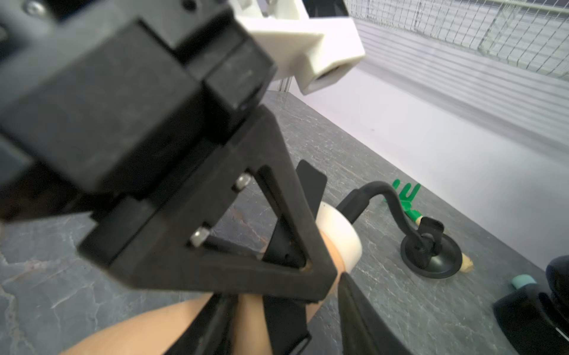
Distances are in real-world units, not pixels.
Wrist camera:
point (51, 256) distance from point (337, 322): 0.25 metres
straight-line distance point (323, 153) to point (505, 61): 0.36 metres
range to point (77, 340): 0.13 metres
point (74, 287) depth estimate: 0.15 metres
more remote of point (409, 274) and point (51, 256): Point (409, 274)
